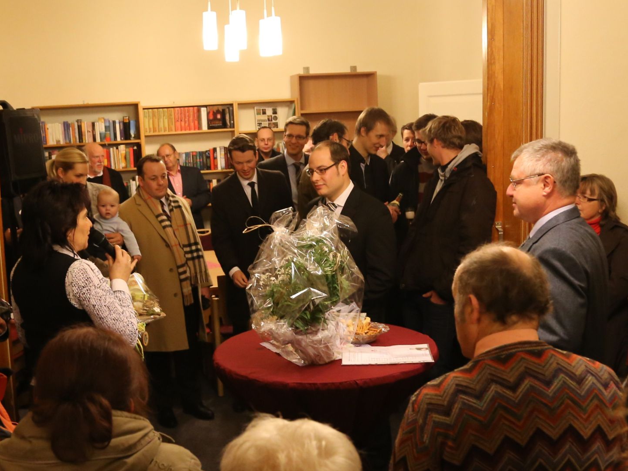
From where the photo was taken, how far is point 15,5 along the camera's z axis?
7.80 meters

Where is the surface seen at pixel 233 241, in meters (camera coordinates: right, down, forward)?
(-0.52, 0.04, 4.25)

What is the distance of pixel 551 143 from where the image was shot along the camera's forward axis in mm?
2444

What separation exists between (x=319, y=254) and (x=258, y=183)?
6.54 feet

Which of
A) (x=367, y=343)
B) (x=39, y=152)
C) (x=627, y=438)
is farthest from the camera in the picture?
(x=39, y=152)

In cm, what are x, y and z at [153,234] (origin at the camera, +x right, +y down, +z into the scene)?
(-98, 0, 401)

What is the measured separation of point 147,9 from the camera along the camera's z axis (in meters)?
8.01

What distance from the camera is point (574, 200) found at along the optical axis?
2.42m

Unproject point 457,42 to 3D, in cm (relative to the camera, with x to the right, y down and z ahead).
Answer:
(162, -218, 742)

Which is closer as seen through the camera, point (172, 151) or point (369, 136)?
point (369, 136)

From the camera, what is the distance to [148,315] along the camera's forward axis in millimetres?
2872

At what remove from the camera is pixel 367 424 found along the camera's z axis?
256cm

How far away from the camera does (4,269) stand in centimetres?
355

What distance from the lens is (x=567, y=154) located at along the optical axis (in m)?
2.41

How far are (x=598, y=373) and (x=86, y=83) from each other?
765cm

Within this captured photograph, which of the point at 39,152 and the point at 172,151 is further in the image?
the point at 172,151

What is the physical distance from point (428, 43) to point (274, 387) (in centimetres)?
670

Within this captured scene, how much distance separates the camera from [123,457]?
1455mm

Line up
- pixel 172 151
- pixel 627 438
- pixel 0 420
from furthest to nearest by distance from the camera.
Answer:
pixel 172 151 > pixel 0 420 > pixel 627 438

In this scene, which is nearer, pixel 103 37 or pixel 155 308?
pixel 155 308

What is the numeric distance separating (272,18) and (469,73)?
2.76 metres

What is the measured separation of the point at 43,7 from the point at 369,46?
4012 millimetres

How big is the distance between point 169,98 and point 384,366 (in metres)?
6.43
